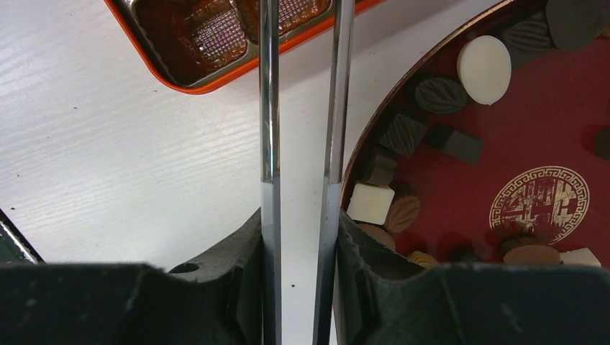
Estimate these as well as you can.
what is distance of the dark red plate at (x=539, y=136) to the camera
206 millimetres.
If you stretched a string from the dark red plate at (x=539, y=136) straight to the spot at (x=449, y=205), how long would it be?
approx 73 millimetres
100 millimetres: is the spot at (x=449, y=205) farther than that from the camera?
Yep.
